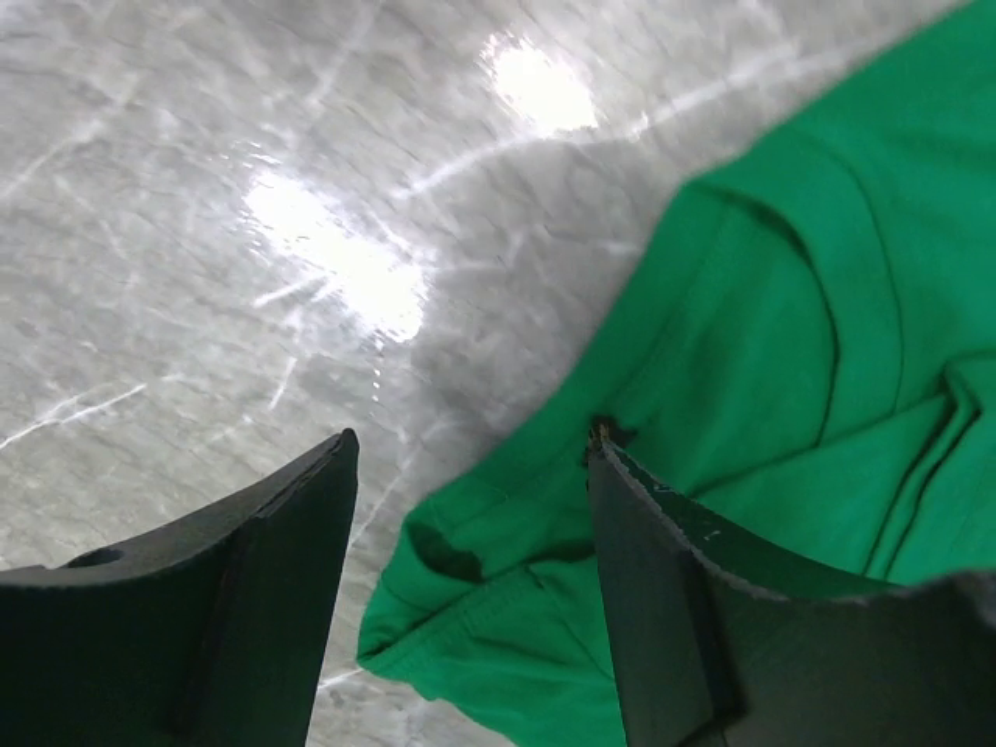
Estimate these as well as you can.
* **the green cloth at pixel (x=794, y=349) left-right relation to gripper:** Right.
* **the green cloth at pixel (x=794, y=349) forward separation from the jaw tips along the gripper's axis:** 0.038 meters.
